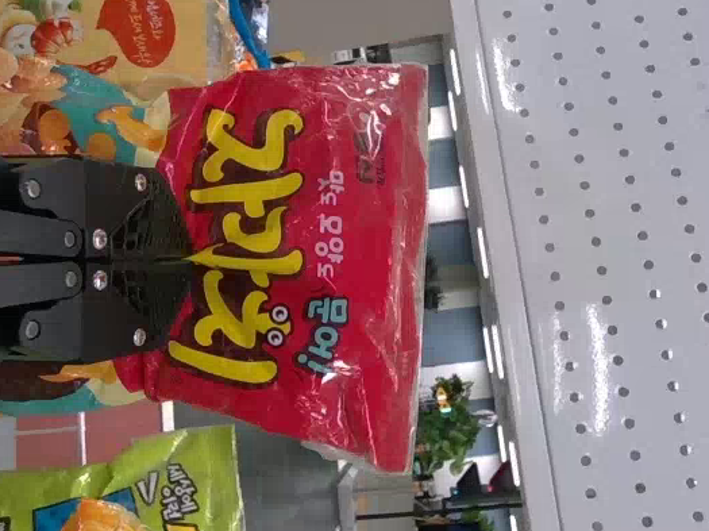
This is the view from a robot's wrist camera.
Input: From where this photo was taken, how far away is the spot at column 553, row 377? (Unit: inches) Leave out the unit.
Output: 10.9
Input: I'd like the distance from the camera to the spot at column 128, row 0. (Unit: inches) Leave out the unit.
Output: 10.6
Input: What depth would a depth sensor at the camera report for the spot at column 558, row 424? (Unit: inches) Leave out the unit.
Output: 10.7
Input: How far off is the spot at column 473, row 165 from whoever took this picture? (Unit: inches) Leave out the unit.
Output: 12.0
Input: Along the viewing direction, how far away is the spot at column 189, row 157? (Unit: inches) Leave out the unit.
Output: 5.6
